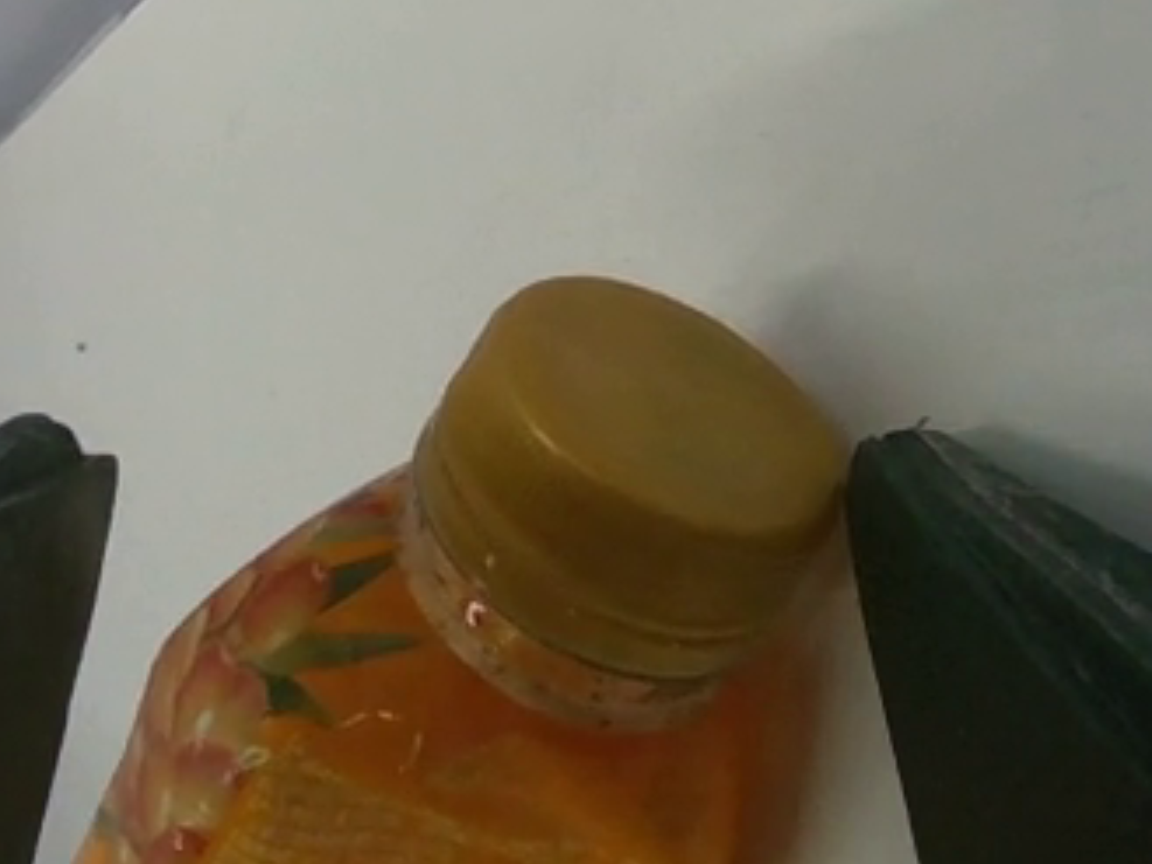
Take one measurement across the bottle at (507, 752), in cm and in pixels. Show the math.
Actual size ≈ 6.0 cm
Edges: (185, 623), (737, 844)
Size in pixels = √((737 - 185)² + (844 - 623)²) = 595 px
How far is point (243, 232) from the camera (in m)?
0.314
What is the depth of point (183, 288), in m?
0.346
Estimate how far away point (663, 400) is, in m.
0.136
